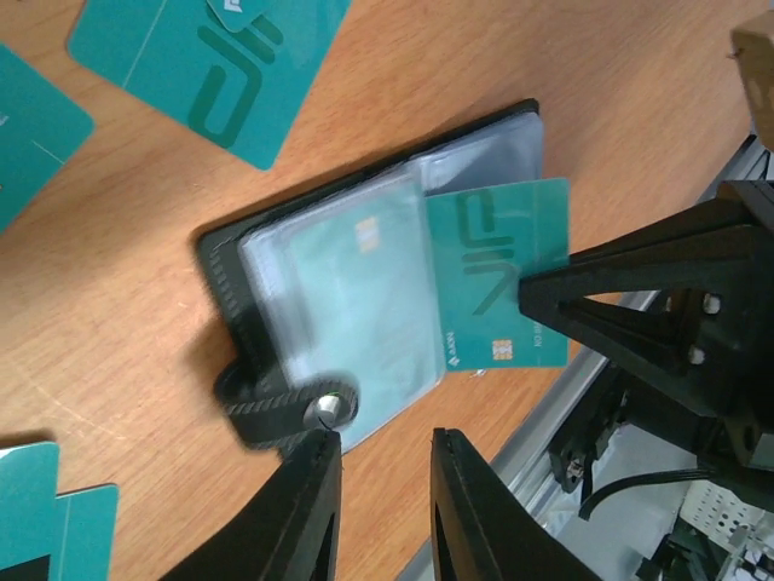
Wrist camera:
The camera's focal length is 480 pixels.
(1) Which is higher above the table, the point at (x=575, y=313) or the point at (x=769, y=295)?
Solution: the point at (x=769, y=295)
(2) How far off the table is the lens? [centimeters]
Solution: 12.8 centimeters
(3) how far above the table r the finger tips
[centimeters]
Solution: 7.1 centimeters
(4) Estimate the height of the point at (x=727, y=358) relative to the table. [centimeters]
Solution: 9.9 centimeters
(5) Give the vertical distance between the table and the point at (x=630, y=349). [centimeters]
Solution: 7.0 centimeters
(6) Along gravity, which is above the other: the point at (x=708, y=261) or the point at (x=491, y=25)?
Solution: the point at (x=708, y=261)
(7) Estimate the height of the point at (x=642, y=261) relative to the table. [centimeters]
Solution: 6.9 centimeters
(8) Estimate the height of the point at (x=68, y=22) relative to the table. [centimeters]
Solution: 0.0 centimeters
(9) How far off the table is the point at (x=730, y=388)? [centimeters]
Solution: 10.2 centimeters
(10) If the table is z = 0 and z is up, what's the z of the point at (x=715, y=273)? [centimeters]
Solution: 9.1 centimeters
